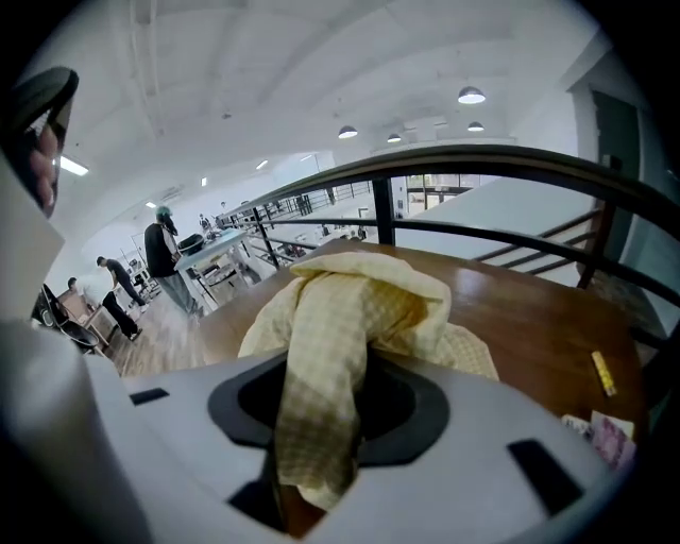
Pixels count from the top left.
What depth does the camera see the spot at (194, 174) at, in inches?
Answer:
107.2 inches
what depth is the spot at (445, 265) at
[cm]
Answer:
36.8 centimeters
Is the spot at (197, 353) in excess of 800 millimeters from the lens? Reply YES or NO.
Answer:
YES
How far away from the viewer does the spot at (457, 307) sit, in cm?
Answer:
25.4 centimeters
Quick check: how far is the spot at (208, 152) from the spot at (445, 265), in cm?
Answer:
483.3 centimeters
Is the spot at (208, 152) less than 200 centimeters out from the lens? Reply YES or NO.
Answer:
NO
